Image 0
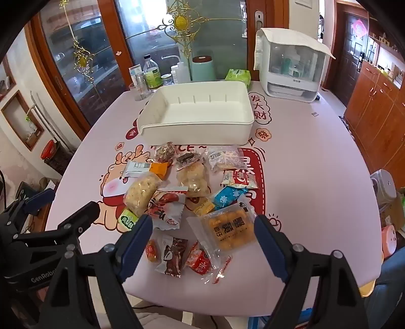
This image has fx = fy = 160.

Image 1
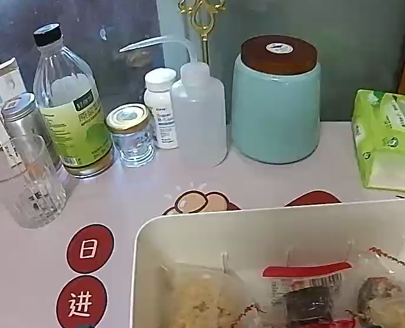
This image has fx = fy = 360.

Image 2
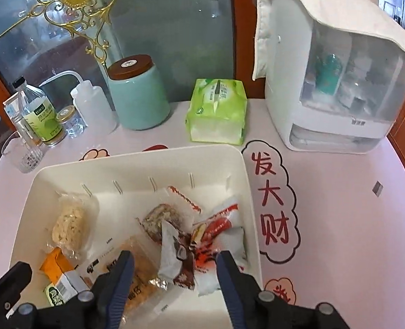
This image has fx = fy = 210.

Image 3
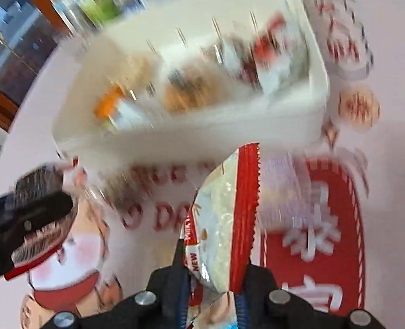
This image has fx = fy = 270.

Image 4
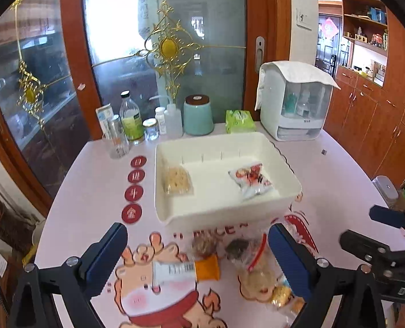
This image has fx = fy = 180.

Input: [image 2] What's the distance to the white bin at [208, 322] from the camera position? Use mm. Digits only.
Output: 207
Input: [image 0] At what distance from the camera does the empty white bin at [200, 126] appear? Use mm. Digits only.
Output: 363
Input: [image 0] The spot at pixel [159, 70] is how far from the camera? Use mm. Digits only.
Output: 610
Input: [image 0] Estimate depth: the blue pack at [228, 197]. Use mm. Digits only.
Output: 315
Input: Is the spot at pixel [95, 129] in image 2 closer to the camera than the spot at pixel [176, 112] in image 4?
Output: Yes.
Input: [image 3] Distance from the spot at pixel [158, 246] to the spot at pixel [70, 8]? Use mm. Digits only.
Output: 611
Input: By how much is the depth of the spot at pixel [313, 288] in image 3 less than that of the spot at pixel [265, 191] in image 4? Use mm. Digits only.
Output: 211
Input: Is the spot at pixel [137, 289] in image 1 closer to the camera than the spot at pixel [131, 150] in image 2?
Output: Yes.
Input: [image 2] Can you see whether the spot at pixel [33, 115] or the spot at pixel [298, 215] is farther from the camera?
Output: spot at pixel [33, 115]
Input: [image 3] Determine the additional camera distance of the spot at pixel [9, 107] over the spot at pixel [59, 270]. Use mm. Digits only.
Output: 768
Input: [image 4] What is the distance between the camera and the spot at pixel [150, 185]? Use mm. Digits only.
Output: 477
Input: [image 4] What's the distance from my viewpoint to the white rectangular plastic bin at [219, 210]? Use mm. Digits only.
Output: 318
